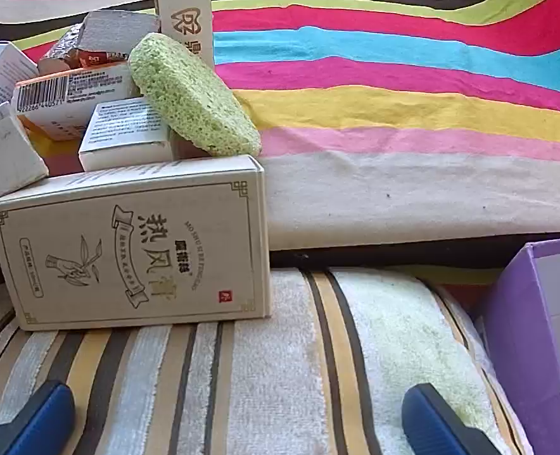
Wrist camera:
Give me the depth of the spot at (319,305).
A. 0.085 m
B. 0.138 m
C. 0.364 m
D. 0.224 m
B.
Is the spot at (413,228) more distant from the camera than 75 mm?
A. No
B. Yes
B.
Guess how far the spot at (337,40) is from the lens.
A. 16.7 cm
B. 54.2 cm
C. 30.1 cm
C.
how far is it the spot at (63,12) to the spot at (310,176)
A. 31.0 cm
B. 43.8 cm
B.
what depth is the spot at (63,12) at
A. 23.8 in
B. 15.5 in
B.
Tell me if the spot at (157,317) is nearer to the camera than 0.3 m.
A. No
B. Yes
B.
